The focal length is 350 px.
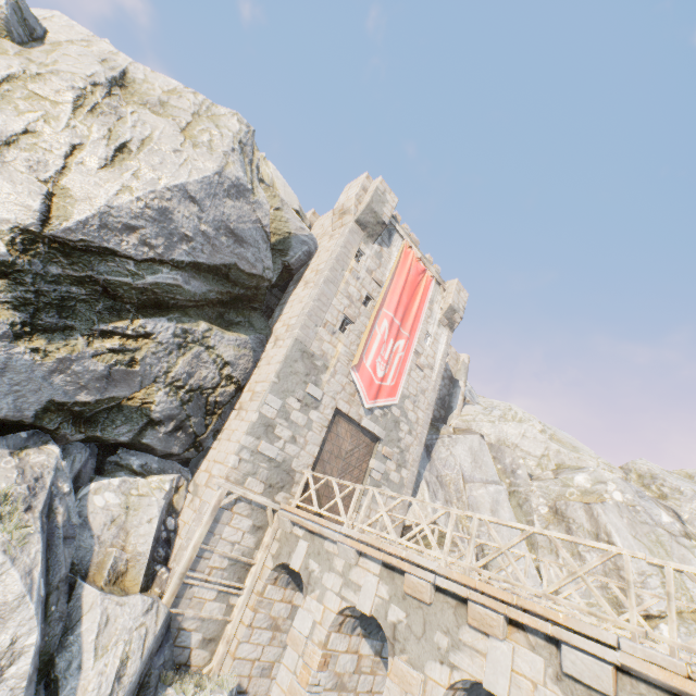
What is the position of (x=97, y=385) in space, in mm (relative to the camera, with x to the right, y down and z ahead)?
(-6393, 957, 8875)

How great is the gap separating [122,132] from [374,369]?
1176 centimetres

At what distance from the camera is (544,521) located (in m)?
20.3

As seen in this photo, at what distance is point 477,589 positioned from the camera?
21.7ft

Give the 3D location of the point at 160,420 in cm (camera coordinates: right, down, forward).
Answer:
(-568, 219, 1054)

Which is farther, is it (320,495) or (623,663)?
(320,495)

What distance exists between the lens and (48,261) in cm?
796

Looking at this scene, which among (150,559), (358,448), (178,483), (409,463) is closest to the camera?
(150,559)

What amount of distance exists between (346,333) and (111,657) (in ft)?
37.5

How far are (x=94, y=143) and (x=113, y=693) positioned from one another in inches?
510

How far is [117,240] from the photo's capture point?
29.1 ft

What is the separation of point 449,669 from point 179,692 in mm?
6731

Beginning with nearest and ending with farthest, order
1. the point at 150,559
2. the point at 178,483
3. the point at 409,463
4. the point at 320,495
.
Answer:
the point at 150,559, the point at 178,483, the point at 320,495, the point at 409,463

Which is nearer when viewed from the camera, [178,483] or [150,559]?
[150,559]

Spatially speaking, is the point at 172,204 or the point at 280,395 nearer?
the point at 172,204

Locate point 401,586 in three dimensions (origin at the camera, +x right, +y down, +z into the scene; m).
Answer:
(1.19, 5.30, 7.72)

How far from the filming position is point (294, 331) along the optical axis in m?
13.2

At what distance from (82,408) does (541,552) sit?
22.3m

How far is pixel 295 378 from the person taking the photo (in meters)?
12.7

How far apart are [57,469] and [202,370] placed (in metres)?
4.57

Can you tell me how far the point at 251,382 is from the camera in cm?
1314

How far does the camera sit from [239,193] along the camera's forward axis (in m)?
12.4

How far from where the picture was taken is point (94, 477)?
966 cm
